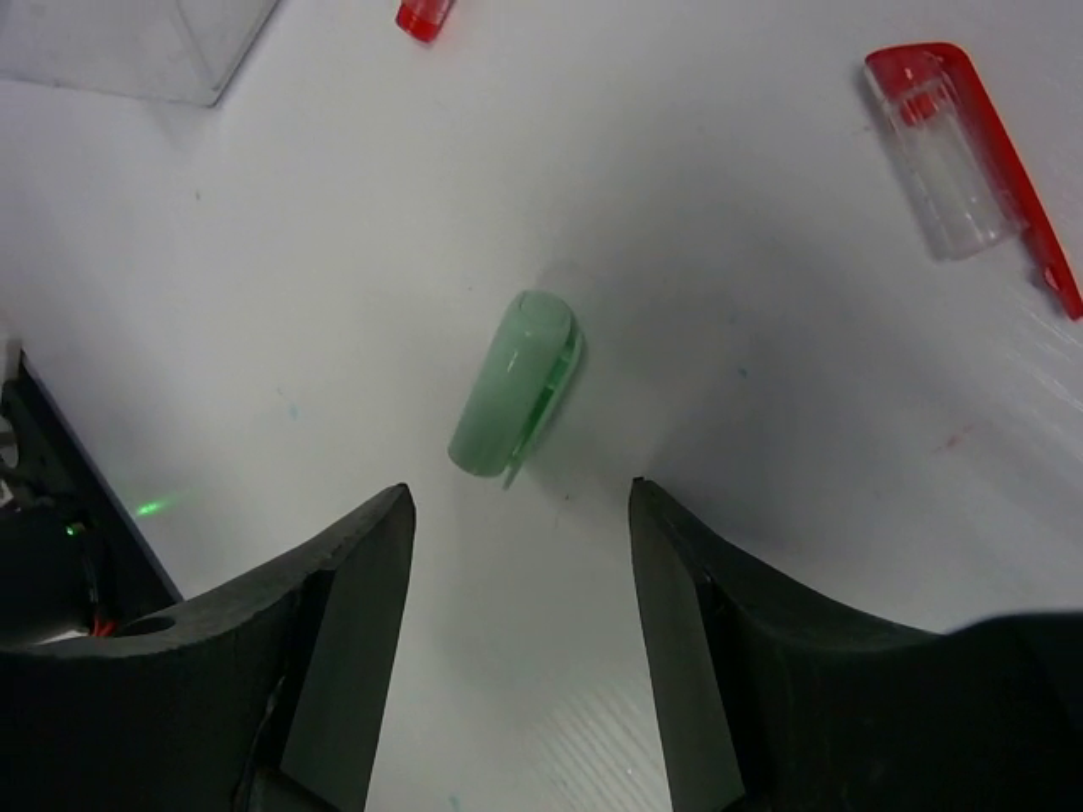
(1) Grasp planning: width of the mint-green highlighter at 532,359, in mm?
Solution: 18 millimetres
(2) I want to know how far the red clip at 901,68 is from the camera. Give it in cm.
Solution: 10.3 centimetres
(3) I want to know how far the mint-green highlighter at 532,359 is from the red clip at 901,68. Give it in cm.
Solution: 8.1 centimetres
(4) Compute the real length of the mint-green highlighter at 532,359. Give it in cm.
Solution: 4.3 centimetres
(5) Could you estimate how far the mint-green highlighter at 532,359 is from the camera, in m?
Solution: 0.140 metres
